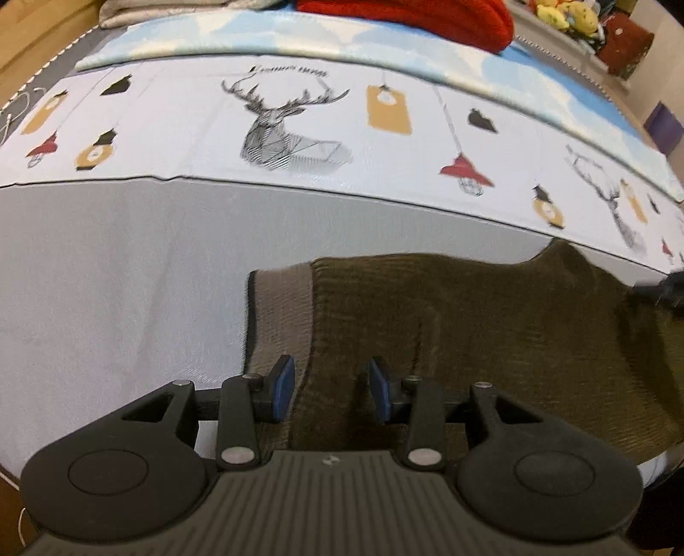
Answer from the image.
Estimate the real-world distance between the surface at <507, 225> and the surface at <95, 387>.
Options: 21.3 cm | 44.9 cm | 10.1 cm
44.9 cm
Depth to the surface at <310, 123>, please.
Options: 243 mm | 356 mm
356 mm
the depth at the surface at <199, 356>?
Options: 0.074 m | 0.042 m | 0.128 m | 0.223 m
0.223 m
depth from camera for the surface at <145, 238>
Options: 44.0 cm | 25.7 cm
25.7 cm
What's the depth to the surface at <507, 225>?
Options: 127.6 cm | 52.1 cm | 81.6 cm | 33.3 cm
33.3 cm
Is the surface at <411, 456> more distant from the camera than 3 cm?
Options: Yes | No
Yes
